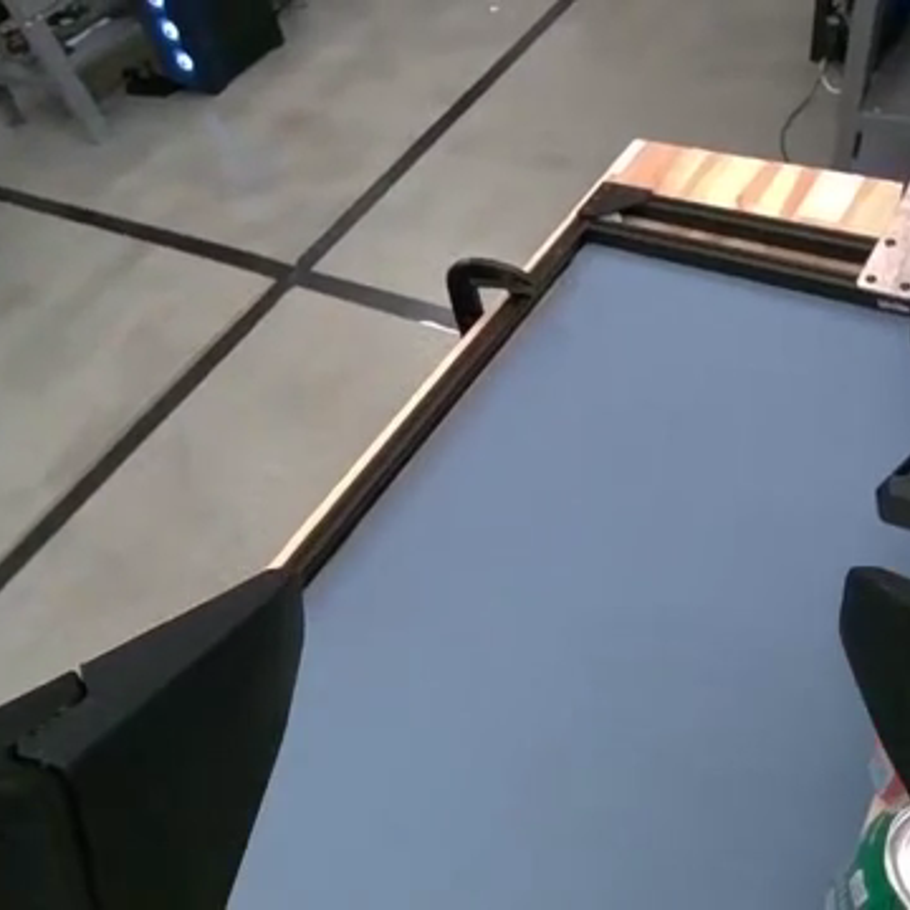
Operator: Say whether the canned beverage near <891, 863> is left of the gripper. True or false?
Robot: False
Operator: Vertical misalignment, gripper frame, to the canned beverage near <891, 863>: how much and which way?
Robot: Go 210mm down.
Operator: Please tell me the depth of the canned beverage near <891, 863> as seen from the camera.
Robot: Looks like 330mm.
